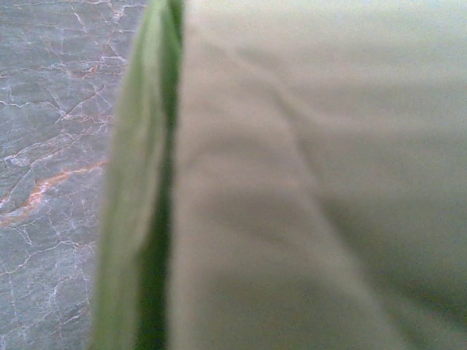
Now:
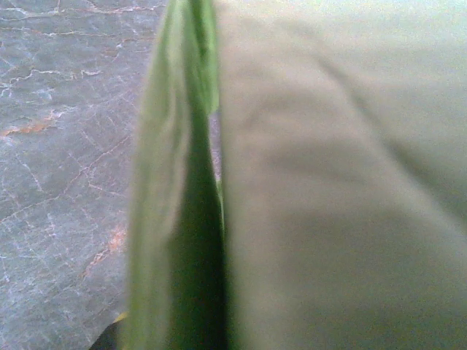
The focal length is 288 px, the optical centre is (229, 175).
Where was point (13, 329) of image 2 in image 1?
out of view
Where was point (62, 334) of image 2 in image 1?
out of view
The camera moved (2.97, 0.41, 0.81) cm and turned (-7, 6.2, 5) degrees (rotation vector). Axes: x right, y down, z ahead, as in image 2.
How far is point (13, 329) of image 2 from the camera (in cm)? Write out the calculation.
Match in image 1: out of view, so can't triangulate
Depth: about 16.0 cm
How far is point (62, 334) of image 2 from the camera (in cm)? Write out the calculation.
Match in image 1: out of view, so can't triangulate
Depth: about 17.0 cm
